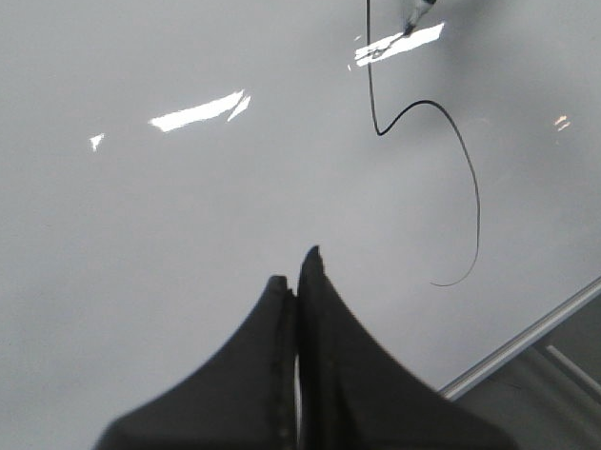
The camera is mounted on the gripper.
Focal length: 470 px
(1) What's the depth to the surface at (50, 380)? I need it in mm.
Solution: approximately 298 millimetres
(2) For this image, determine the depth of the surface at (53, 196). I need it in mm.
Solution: approximately 291 millimetres
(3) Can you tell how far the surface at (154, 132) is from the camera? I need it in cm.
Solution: approximately 31.1 centimetres
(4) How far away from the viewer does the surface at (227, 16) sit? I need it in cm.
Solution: approximately 32.1 centimetres
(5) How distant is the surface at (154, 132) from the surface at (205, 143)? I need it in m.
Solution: approximately 0.034 metres
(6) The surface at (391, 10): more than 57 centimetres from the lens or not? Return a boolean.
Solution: false
